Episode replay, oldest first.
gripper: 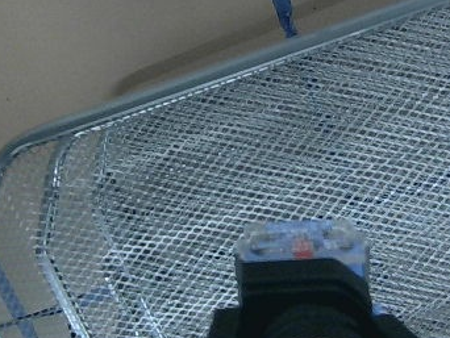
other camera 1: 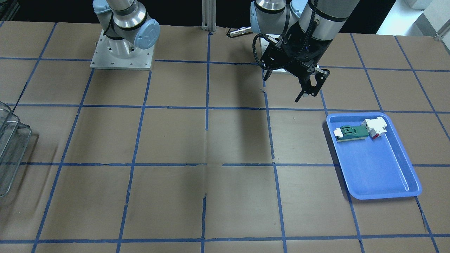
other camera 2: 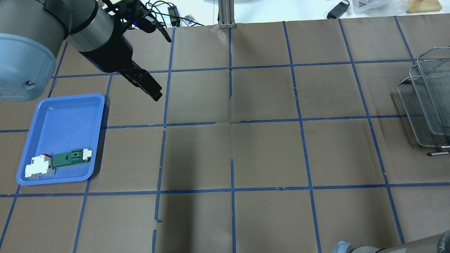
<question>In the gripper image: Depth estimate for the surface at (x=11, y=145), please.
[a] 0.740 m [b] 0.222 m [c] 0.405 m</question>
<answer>b</answer>
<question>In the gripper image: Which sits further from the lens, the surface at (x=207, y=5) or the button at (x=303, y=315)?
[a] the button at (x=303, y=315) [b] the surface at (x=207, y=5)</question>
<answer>b</answer>
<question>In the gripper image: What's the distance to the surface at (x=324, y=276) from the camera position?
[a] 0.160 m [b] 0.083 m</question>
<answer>a</answer>
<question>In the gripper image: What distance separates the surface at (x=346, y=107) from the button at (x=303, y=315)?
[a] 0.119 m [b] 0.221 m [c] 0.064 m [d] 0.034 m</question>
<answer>b</answer>
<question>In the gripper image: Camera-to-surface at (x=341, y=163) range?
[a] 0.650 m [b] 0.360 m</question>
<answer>b</answer>
